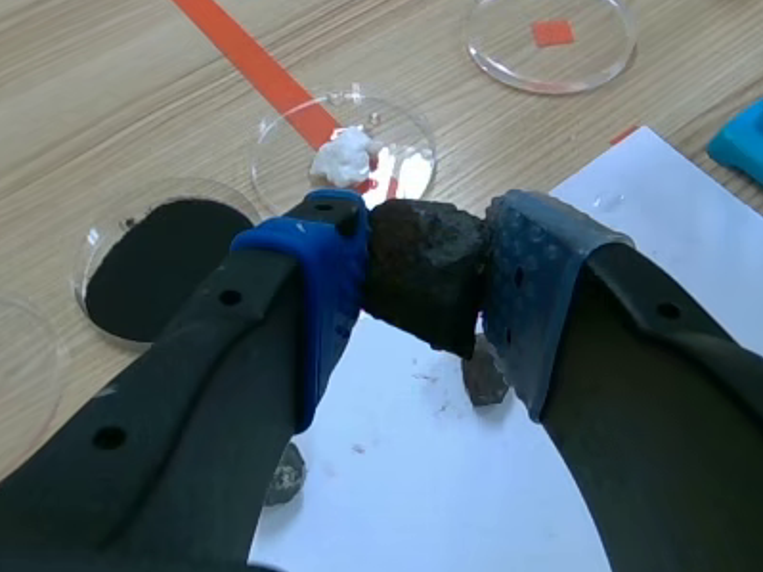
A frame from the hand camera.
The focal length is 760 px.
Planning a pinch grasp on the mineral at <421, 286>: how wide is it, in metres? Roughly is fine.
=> Around 0.02 m.
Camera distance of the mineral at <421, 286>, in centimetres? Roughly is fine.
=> Around 15 cm.
